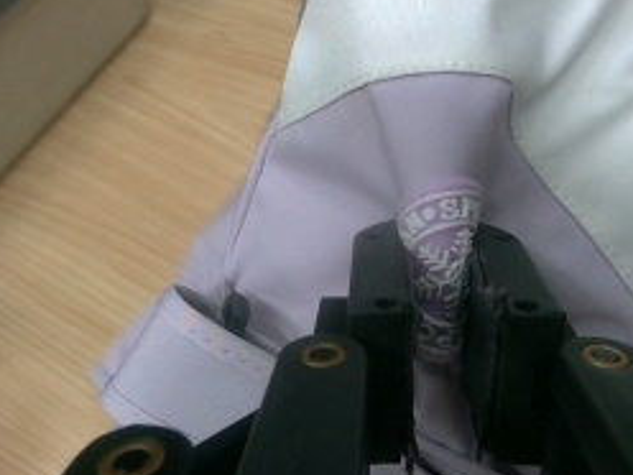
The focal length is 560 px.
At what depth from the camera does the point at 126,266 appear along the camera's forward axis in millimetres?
322

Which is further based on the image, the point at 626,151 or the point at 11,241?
the point at 11,241

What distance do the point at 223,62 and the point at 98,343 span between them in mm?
199

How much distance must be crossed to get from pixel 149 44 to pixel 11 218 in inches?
5.99

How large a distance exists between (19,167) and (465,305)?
1.203 feet

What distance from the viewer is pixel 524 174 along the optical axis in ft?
0.307

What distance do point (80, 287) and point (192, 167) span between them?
93mm

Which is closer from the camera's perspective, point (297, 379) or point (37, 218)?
point (297, 379)

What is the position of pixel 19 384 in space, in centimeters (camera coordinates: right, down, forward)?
(-15.3, 7.6, 30.3)

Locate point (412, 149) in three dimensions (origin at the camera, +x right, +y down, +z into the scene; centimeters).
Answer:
(1.5, -1.4, 8.5)

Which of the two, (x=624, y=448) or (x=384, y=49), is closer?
(x=624, y=448)

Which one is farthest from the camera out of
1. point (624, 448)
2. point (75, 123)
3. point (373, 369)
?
point (75, 123)

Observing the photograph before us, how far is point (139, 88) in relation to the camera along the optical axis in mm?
392

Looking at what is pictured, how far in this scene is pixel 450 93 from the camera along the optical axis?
0.269ft

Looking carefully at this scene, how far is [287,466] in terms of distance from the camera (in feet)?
0.173

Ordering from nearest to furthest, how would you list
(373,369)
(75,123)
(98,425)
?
(373,369), (98,425), (75,123)

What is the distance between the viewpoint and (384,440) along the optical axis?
0.077 metres

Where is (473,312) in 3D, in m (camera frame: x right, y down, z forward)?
(0.025, 0.012, 0.087)

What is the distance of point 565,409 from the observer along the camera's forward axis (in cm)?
6.6

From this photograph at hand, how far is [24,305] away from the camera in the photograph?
32.7 cm

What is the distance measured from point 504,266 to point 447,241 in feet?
0.033

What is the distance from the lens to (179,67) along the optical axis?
393 millimetres

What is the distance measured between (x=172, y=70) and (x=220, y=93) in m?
0.048
